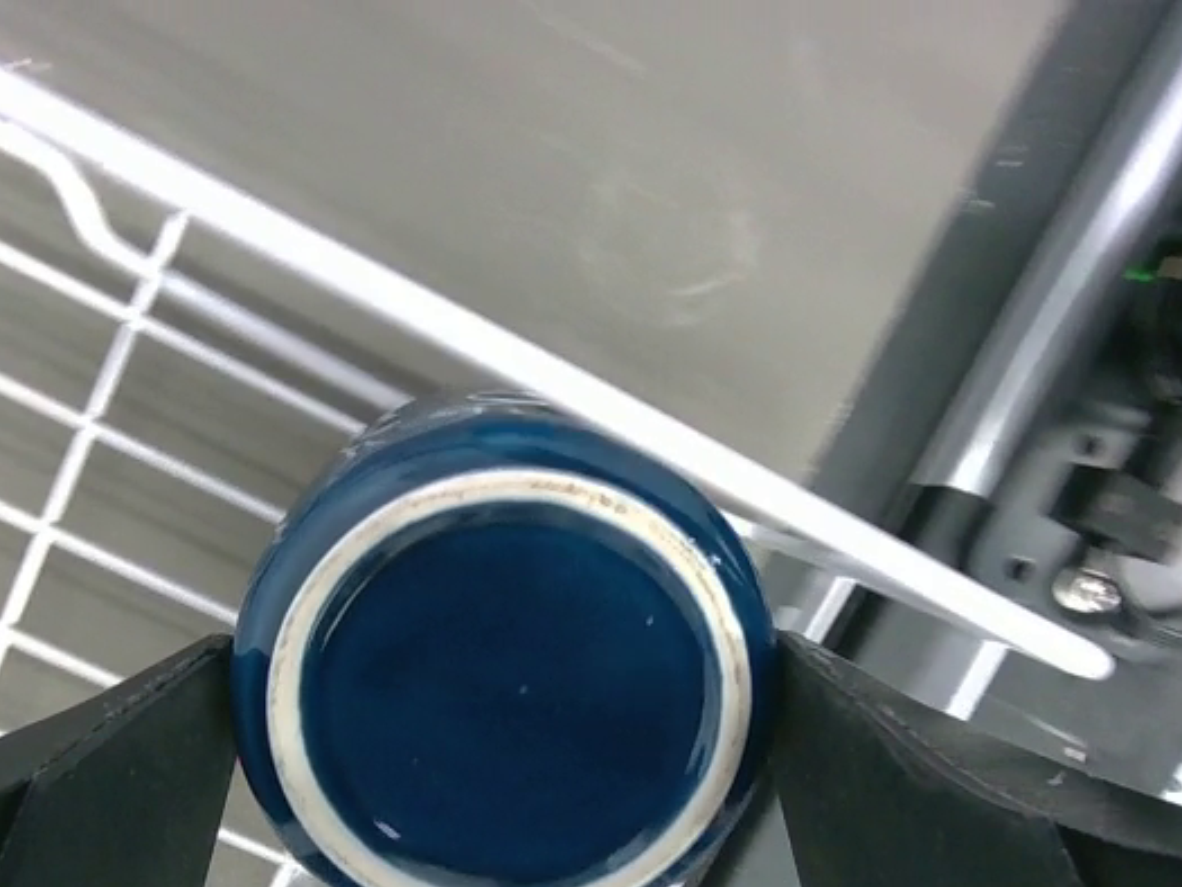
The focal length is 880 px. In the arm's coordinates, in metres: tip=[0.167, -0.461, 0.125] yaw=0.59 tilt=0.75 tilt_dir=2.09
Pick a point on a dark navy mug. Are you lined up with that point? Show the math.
Dark navy mug: pixel (518, 744)
Where the gripper would land if lowered straight down: (499, 654)
Error right in the image ≈ 0.002 m
Error up in the image ≈ -0.007 m
Image right, in the arm's axes = (cos(yaw), sin(yaw)) = (cos(0.59), sin(0.59)) = (0.831, 0.556)
Image up, in the arm's axes = (-sin(yaw), cos(yaw)) = (-0.556, 0.831)
Move = error right × image right + error up × image up = 0.002 × (0.831, 0.556) + (-0.007) × (-0.556, 0.831) = (0.006, -0.005) m
Target = tip + move = (0.167, -0.461) + (0.006, -0.005) = (0.173, -0.466) m
Distance to move = √(0.006² + (-0.005)²) = 0.008 m
Lined up (within 0.02 m)? 0.008 < 0.02, so yes
